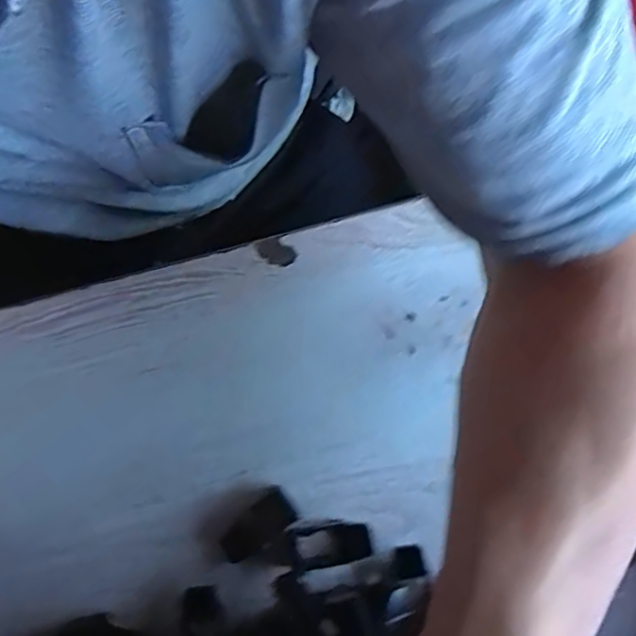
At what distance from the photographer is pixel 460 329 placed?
14.48 inches

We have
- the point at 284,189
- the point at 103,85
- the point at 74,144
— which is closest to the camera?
the point at 103,85

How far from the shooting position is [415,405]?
1.171 feet

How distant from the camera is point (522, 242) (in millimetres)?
221

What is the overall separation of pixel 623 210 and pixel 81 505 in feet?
1.038

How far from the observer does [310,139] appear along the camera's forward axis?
1.721ft

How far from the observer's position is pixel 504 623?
0.572 ft

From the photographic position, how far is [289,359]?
36.1cm

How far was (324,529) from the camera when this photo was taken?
337mm

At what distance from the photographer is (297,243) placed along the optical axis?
37.5 cm

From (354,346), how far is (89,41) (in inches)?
8.82

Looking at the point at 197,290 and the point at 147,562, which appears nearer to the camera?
the point at 147,562

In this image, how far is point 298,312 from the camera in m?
0.366

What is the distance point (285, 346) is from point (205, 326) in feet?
0.177

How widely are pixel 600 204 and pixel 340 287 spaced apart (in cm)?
18.5

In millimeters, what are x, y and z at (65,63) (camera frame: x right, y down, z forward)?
(-98, -99, 219)

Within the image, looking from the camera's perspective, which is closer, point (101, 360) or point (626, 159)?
point (626, 159)

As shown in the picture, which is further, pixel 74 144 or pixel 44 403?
pixel 44 403

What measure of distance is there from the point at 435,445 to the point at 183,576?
6.66 inches

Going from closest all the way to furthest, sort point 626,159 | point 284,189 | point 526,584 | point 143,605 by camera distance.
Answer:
1. point 526,584
2. point 626,159
3. point 143,605
4. point 284,189

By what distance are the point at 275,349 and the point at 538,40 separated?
23.6 centimetres

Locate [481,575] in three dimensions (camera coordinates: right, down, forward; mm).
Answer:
(54, 84, 185)

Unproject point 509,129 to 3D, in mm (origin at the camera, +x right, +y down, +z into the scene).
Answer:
(65, -64, 193)
